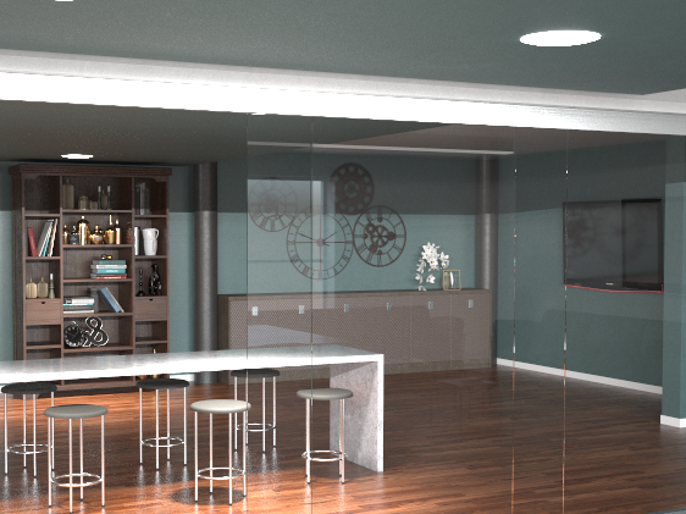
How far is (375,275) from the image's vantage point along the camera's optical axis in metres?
4.42

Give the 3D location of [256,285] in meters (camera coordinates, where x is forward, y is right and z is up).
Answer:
(4.18, -0.33, -0.11)

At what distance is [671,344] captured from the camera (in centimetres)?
520

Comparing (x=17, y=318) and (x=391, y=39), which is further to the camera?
(x=17, y=318)

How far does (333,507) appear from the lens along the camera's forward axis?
435cm

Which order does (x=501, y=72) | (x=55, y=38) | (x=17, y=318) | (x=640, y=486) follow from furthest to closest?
(x=17, y=318) → (x=640, y=486) → (x=501, y=72) → (x=55, y=38)

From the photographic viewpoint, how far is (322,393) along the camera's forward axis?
4317 millimetres

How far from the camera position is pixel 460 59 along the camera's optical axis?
12.7 feet

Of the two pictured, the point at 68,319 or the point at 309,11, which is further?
the point at 68,319

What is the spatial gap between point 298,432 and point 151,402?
489 centimetres

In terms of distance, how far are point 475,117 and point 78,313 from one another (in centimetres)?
559

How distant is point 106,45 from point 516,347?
7.38 ft

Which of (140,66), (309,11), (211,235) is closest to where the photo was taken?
(309,11)

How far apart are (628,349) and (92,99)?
2721 mm

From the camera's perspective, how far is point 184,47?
3.57 metres

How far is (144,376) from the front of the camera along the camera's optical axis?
957cm

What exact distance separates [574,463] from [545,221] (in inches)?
43.6

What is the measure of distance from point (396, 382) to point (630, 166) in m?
1.55

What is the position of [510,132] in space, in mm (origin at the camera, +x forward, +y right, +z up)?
(4724, 723, 537)

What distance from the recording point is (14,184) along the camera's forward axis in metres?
9.29

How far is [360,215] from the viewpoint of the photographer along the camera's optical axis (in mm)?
4379

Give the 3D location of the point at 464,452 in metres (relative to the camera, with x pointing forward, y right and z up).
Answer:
(4.65, 0.52, -0.84)

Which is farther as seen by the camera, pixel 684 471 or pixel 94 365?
pixel 94 365
